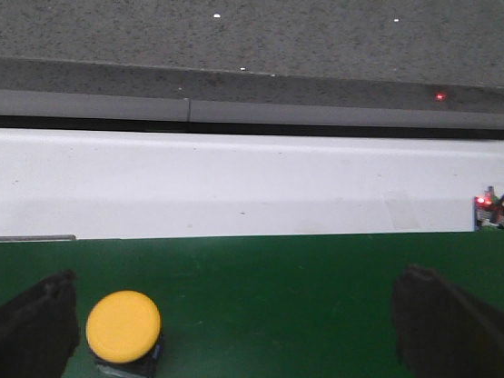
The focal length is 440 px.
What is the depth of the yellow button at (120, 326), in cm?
23.8
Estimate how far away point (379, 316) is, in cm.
33.5
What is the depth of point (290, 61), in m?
0.434
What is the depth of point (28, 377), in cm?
7.9
